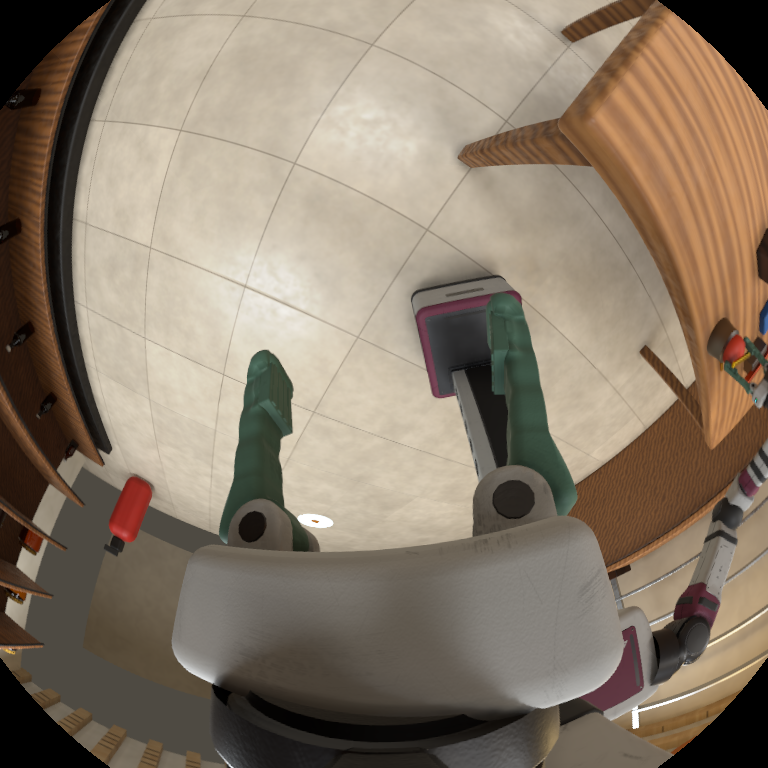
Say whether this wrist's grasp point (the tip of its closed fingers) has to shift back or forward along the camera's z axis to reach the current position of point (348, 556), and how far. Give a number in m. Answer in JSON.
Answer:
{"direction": "back", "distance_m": 0.091}

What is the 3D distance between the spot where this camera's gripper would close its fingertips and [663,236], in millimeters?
467

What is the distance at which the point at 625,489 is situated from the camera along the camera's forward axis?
178.2 centimetres

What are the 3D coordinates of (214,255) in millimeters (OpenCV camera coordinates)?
(-709, -538, 958)

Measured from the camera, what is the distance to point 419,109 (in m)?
0.637

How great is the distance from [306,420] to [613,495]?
2702 millimetres

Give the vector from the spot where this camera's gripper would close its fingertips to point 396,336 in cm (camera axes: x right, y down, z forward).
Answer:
(5.7, -19.1, 111.2)

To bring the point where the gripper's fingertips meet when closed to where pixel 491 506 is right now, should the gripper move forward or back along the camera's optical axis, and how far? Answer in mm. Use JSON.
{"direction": "back", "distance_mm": 82}

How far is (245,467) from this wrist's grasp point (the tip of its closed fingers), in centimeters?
8.2

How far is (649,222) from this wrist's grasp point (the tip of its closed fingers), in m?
0.451

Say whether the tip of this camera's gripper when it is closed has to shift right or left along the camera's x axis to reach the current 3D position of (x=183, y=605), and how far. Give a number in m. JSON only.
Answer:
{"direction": "left", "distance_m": 0.040}

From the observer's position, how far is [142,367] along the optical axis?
1316 millimetres

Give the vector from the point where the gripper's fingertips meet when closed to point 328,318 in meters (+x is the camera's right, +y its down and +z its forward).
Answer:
(-0.237, -0.262, 1.048)

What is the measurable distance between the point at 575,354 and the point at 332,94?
163.2cm

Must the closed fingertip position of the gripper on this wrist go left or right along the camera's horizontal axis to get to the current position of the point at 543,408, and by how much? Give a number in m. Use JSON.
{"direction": "right", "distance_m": 0.046}

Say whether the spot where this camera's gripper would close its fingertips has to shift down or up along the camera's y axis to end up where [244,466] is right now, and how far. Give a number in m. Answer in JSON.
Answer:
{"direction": "down", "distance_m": 0.046}

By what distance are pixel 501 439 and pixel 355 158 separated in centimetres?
103.9

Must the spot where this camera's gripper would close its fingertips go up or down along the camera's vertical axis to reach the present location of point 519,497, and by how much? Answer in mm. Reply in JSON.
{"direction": "down", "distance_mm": 43}

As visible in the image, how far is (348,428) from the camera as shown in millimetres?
1642

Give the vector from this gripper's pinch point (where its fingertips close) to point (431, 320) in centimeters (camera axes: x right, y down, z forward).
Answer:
(16.1, -19.4, 79.4)
